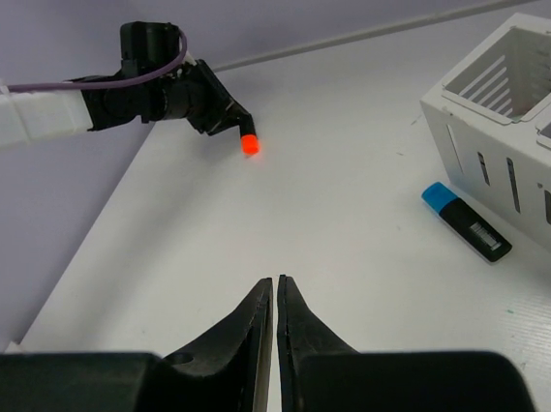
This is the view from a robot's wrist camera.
(1) How long is the blue-capped highlighter seen at x=452, y=208 physically? Answer in inches.
Solution: About 4.1 inches.
